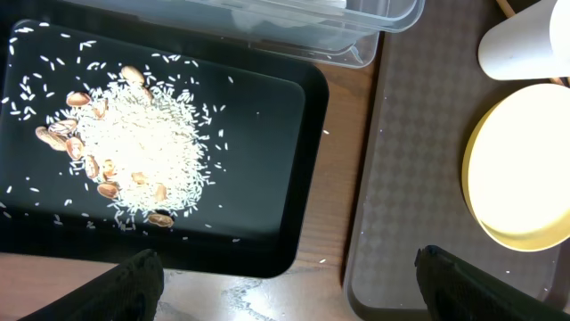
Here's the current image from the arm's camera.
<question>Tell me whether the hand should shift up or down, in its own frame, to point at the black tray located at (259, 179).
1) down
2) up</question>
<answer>1</answer>
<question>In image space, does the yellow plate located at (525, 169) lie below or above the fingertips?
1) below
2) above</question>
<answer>2</answer>
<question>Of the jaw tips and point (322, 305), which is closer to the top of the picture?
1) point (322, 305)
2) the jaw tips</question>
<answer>2</answer>
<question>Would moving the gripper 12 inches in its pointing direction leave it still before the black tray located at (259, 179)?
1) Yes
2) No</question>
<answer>2</answer>
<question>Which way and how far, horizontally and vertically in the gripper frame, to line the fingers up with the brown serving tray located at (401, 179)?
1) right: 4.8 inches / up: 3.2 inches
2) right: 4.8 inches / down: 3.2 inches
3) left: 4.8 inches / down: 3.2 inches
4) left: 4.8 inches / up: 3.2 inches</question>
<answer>2</answer>
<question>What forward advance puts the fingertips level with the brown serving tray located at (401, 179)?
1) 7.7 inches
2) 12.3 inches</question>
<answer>1</answer>
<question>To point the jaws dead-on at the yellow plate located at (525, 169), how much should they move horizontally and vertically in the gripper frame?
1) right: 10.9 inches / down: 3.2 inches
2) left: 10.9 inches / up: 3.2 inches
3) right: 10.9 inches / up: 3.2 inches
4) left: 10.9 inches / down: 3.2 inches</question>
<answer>1</answer>
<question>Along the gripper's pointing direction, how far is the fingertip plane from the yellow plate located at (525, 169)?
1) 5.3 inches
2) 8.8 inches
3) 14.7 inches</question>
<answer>2</answer>
